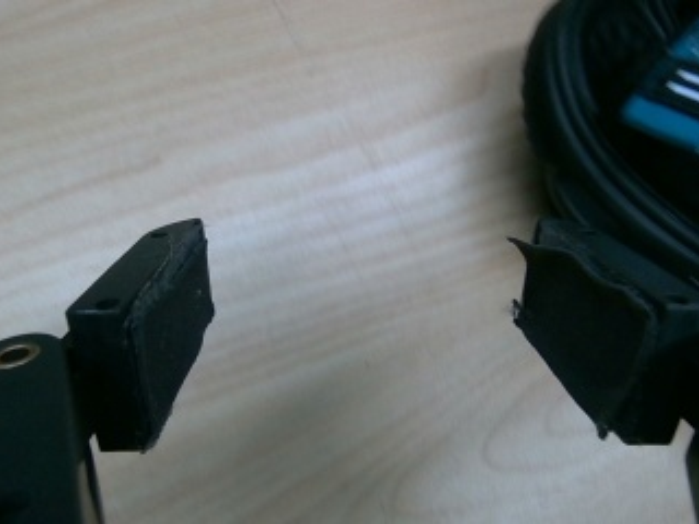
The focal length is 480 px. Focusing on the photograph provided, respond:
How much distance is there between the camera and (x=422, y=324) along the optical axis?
0.150 metres

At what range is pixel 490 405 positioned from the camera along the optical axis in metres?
0.142

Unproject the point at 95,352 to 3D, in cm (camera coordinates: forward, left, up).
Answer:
(7.0, 3.8, -1.4)

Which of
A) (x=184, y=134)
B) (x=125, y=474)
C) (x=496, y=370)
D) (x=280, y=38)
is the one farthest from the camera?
(x=280, y=38)

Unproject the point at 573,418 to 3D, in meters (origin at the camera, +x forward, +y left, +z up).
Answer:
(0.143, -0.067, -0.047)

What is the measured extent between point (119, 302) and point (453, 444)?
0.103m

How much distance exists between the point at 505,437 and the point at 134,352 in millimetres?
110

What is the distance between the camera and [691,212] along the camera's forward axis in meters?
0.133

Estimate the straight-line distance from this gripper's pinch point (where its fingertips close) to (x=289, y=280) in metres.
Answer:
0.049

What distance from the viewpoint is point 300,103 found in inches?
6.99

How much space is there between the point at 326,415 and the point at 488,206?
0.091m

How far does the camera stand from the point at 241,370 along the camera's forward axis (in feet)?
0.453

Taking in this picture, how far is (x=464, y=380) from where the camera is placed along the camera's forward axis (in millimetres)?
144

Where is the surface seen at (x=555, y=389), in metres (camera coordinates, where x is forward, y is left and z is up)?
(0.146, -0.063, -0.039)

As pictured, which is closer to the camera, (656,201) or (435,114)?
(656,201)

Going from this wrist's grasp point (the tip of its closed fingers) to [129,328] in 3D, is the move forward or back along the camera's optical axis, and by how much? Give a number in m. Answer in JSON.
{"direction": "back", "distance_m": 0.038}

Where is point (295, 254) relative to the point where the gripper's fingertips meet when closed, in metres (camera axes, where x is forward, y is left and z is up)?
(0.046, 0.019, -0.002)

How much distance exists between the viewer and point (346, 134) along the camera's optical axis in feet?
0.573

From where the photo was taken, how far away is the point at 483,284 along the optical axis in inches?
6.19

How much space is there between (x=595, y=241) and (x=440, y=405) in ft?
0.230

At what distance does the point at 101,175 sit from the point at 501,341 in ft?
0.467

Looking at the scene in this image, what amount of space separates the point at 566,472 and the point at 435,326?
0.055m

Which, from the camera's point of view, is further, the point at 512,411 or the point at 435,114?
the point at 435,114

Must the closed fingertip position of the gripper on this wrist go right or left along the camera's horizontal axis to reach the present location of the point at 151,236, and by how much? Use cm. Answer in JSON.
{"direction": "left", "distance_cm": 4.2}

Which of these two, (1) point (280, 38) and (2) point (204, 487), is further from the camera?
(1) point (280, 38)

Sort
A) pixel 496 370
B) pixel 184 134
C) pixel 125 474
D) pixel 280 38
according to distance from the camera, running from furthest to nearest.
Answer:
pixel 280 38
pixel 184 134
pixel 496 370
pixel 125 474

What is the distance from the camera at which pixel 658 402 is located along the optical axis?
0.247ft
